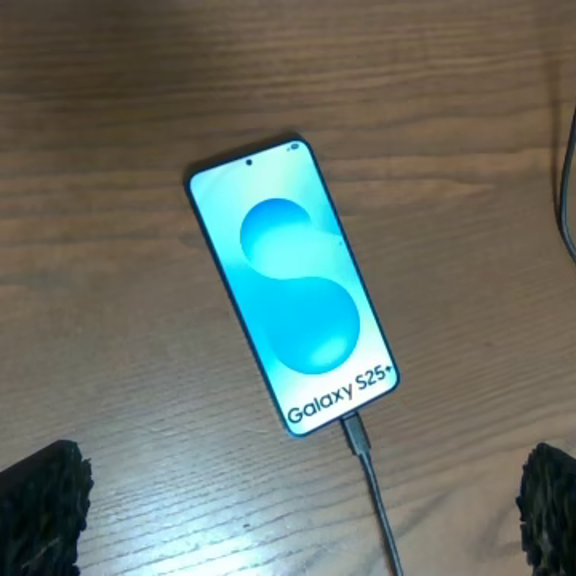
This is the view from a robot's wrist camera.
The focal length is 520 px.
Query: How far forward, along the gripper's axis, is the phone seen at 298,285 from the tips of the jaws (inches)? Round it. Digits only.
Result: 8
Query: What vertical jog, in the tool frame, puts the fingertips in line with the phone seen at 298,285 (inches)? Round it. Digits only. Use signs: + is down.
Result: 2
